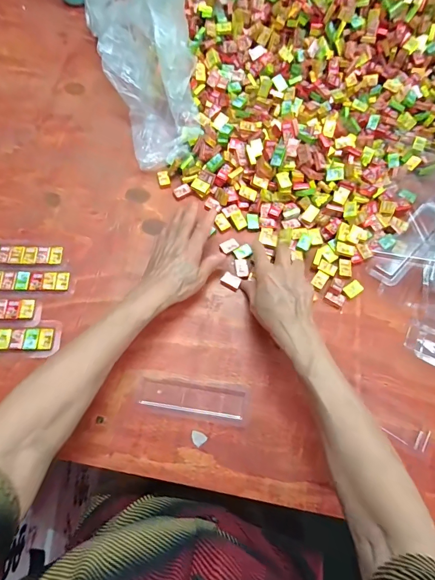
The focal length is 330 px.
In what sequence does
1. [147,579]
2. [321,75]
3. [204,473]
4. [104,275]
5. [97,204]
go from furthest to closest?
[321,75], [97,204], [104,275], [204,473], [147,579]

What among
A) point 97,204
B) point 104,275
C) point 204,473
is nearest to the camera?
point 204,473

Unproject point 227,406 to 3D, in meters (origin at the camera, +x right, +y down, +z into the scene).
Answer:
(0.013, 0.140, 0.404)

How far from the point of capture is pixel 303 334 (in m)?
0.354

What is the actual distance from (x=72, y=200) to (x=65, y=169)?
0.058m

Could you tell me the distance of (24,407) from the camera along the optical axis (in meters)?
0.288

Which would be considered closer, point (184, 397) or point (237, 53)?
point (184, 397)

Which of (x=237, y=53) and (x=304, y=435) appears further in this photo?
(x=237, y=53)

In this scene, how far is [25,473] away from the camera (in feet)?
0.900

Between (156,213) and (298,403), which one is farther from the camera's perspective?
(156,213)

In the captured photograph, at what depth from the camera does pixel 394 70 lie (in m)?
0.603

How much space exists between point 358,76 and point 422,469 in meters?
0.612

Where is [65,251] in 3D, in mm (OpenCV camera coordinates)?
(-211, -54, 463)

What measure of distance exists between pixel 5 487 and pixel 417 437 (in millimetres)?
422

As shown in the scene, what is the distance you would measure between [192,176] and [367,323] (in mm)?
327

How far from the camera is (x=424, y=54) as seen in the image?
22.82 inches

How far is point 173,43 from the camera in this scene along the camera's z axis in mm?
489

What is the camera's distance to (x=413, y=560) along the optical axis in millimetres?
248

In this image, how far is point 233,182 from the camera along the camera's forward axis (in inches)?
19.57

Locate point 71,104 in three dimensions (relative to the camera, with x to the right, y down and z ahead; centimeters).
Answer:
(-24.6, -31.3, 56.4)

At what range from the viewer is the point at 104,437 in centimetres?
38.2

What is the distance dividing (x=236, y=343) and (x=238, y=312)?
0.042m

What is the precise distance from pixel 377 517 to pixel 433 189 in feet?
1.516
